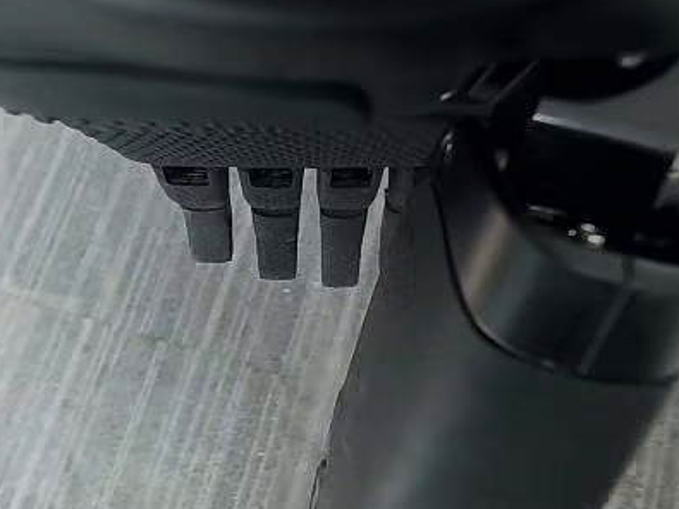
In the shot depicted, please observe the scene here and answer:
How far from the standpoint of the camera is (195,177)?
11.0 centimetres

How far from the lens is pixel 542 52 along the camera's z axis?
0.170ft

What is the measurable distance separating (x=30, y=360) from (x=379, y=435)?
2.077 ft

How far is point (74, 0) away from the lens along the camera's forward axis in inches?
1.81

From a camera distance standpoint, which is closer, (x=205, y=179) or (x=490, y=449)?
(x=490, y=449)

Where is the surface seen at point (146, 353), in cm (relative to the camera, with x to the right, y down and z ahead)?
(-21.2, 10.9, 56.9)

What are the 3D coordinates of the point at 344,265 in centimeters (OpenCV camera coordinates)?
(0.1, 0.4, 15.4)

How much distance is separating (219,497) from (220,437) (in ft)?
0.194

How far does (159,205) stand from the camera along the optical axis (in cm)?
60.0

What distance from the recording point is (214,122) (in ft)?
0.205

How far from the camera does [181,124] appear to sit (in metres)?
0.066

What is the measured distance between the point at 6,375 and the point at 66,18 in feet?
2.171

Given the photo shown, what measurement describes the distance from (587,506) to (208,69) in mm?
63

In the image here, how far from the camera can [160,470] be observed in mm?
549

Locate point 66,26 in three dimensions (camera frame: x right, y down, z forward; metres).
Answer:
(-0.026, -0.021, 0.048)

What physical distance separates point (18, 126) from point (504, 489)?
2.445 feet

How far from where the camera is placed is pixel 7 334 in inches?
23.34

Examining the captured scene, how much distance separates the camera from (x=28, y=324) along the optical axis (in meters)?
0.592

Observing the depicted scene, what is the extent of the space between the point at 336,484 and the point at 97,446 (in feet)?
1.878

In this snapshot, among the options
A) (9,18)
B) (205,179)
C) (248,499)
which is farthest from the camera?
(248,499)

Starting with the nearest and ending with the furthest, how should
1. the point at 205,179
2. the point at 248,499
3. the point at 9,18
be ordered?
1. the point at 9,18
2. the point at 205,179
3. the point at 248,499

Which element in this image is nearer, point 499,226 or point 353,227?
point 499,226
